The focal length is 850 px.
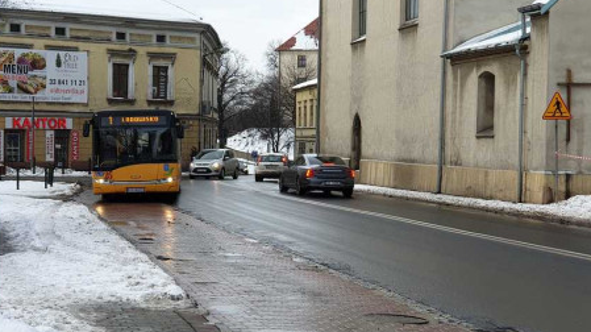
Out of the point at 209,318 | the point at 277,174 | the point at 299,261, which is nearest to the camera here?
the point at 209,318

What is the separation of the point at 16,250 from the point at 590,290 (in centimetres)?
758

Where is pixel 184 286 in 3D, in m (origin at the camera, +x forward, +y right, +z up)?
(9.78, -1.29, -1.40)

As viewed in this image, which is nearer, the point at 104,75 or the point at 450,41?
the point at 450,41

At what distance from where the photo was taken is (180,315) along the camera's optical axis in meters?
7.83

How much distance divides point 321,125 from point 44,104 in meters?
20.3

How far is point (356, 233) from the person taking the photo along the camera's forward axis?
16.4m

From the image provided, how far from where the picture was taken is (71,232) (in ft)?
49.0

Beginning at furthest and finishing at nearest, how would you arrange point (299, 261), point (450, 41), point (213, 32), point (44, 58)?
point (213, 32) > point (44, 58) > point (450, 41) > point (299, 261)

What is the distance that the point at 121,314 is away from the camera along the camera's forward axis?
25.4 feet

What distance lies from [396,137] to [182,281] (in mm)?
24993

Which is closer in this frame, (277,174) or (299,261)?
(299,261)

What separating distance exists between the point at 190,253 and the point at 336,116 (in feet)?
98.3

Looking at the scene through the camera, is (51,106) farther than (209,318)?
Yes

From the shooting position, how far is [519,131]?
24.9 meters

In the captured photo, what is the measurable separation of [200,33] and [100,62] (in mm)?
7431

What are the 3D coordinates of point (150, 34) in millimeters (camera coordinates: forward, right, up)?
(57601, -9893, 8948)

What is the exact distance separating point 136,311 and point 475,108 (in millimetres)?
21635

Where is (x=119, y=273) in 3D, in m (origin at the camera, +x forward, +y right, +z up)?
(10.08, -2.12, -1.29)

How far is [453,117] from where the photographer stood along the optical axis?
29.5m

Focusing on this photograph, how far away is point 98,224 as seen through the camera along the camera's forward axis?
666 inches

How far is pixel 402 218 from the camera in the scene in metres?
20.2

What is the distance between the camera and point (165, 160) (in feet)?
86.1
